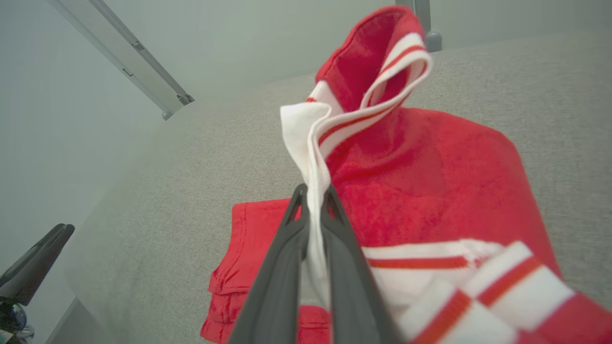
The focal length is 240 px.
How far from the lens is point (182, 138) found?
486mm

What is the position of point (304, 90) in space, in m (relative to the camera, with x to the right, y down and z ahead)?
(0.000, -0.132, 0.395)

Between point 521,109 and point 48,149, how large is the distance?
101.8 centimetres

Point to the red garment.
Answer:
(421, 177)

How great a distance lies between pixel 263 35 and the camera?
0.74 meters

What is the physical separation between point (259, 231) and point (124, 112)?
97.3 cm

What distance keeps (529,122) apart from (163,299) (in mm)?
416

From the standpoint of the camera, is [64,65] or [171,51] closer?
[64,65]

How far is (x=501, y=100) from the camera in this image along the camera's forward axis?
0.745ft

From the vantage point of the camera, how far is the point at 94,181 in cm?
75.8

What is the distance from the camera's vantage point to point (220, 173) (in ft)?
1.13

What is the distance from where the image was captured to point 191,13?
0.76 meters

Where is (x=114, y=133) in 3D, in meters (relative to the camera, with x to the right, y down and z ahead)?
(-0.702, -0.136, 0.857)

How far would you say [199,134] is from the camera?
460 millimetres

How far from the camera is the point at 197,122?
0.51 metres

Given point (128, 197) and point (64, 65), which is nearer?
point (128, 197)

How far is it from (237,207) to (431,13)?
0.62 metres

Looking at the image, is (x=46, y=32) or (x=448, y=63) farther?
(x=46, y=32)
